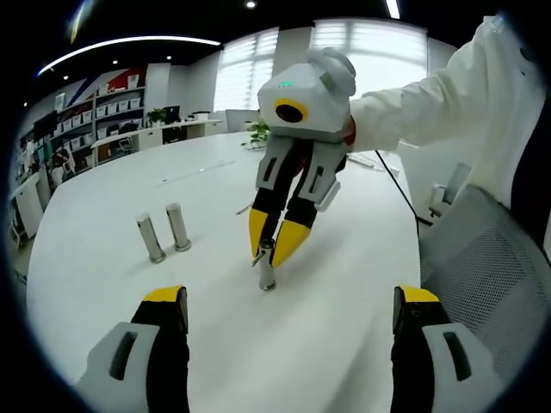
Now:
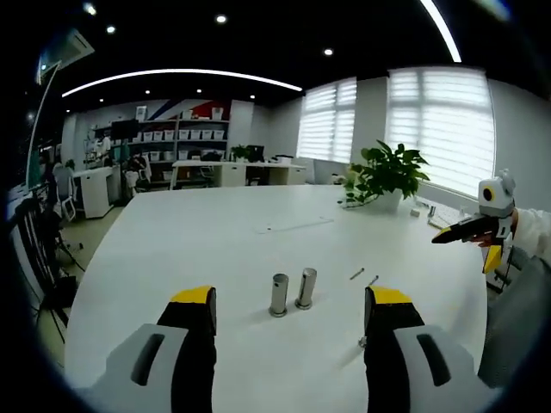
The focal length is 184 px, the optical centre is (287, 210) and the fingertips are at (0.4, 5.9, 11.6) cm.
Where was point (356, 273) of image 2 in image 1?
[245, 207]
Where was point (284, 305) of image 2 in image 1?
[160, 250]
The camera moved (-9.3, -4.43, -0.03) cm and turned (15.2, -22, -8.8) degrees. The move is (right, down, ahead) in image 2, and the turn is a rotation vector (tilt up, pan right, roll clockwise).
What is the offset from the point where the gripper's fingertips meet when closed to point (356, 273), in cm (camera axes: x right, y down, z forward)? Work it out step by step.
Same point in image 1: (245, 207)
Lens distortion: too large to triangulate
Estimated depth ≈ 33.7 cm
Right of the camera ≈ 13.9 cm
Down from the camera ≈ 12.6 cm
From the fingertips = (right, down, depth) − fingertips = (13.9, 12.6, 33.7) − (0.4, 5.9, 11.6) = (13.5, 6.7, 22.1) cm
Between the fingers? no
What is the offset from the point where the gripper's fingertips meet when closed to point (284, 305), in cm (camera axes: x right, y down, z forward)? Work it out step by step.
Same point in image 1: (160, 250)
Lens distortion: too large to triangulate
Estimated depth ≈ 22.8 cm
Right of the camera ≈ -0.5 cm
Down from the camera ≈ 12.9 cm
From the fingertips = (right, down, depth) − fingertips = (-0.5, 12.9, 22.8) − (0.4, 5.9, 11.6) = (-0.9, 7.0, 11.2) cm
Between the fingers? no
